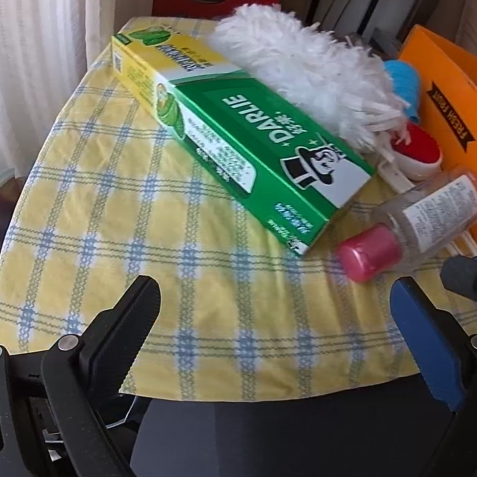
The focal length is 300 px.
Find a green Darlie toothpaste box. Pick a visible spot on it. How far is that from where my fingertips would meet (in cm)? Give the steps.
Where the fingertips would meet: pixel (273, 278), depth ≈ 13.1 cm
Green Darlie toothpaste box: pixel (281, 165), depth ≈ 15.9 cm
Ahead = object depth - fingertip depth = 15.9 - 13.1 = 2.8 cm
Right of the fingertips ≈ 0.4 cm
Down from the fingertips ≈ -5.3 cm
Straight-line distance = sqrt(ahead^2 + right^2 + down^2) = sqrt(2.8^2 + 0.4^2 + (-5.3)^2) = 6.0 cm
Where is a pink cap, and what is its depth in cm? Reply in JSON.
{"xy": [373, 251], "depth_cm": 16.1}
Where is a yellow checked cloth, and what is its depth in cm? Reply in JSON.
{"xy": [254, 321], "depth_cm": 14.6}
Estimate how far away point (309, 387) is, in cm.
13.5
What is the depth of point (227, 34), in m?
0.232
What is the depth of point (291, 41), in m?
0.204
